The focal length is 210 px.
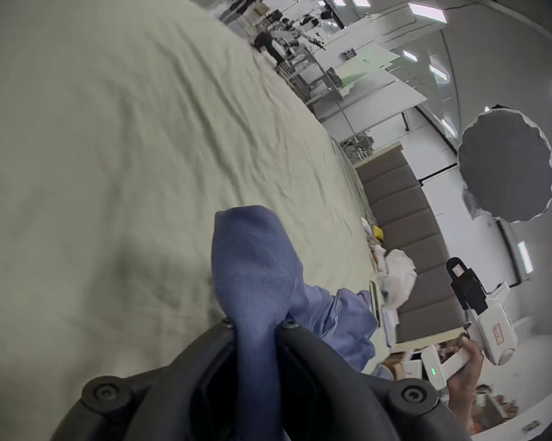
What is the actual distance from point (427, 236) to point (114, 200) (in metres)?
1.187

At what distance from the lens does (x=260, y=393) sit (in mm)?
70

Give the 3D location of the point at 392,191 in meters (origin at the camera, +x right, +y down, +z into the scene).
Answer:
(0.692, -0.169, 1.100)

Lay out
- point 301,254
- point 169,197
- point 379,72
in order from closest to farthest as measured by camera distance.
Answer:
1. point 169,197
2. point 301,254
3. point 379,72

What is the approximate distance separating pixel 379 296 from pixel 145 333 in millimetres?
814

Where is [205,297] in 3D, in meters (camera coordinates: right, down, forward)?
(-0.063, 0.070, 0.173)

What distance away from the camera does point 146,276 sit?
0.136 m

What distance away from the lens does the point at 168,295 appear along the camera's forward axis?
14.5cm

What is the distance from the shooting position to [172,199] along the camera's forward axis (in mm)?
179

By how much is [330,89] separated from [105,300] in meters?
4.440

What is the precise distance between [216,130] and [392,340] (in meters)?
0.958

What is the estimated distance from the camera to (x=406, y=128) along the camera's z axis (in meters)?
7.130

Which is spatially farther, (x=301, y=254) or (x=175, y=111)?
(x=301, y=254)

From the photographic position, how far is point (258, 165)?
0.326m

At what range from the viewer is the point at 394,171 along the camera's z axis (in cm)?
113.4

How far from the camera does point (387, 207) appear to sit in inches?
42.95

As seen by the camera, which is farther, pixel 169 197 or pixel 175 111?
pixel 175 111

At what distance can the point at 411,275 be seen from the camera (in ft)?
2.477

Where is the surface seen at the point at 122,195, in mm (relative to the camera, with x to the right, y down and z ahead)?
(-125, -21, 138)

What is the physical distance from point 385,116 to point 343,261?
9.107ft

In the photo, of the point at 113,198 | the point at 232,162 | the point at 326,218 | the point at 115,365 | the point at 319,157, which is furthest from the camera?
the point at 319,157

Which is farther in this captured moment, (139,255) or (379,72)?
(379,72)

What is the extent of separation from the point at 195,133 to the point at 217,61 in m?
0.283
